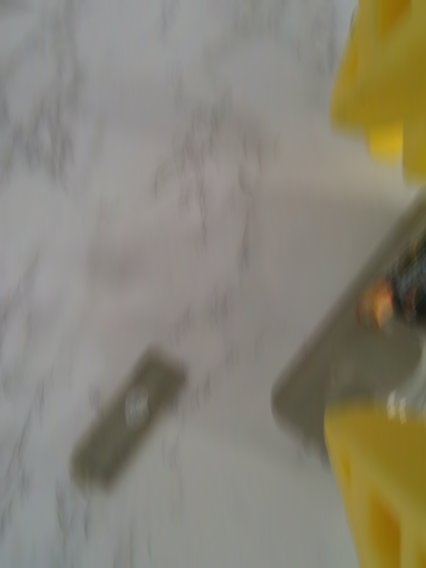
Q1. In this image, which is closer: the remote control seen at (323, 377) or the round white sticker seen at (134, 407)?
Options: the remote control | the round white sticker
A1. the remote control

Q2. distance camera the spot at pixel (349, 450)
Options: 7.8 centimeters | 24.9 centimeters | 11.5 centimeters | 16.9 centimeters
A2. 7.8 centimeters

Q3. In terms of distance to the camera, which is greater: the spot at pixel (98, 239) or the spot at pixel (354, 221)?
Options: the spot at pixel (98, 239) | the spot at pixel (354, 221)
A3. the spot at pixel (98, 239)

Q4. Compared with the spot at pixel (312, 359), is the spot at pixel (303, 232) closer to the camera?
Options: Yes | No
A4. No

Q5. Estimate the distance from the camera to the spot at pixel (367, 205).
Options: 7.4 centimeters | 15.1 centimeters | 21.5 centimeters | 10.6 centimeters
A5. 21.5 centimeters

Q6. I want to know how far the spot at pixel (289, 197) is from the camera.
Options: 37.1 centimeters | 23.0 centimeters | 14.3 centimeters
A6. 23.0 centimeters

